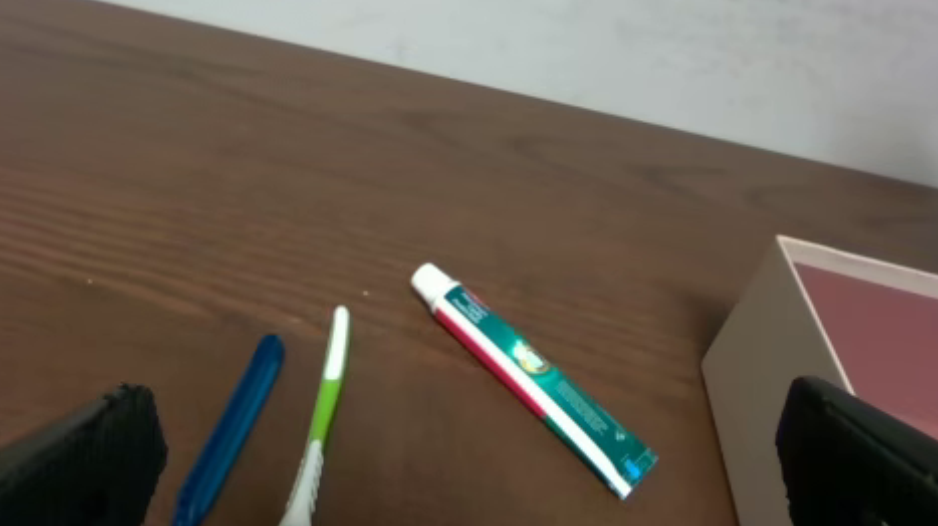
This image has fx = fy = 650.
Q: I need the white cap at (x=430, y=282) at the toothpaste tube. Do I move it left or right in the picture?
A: Right.
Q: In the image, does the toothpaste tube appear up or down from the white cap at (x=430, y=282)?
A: Down.
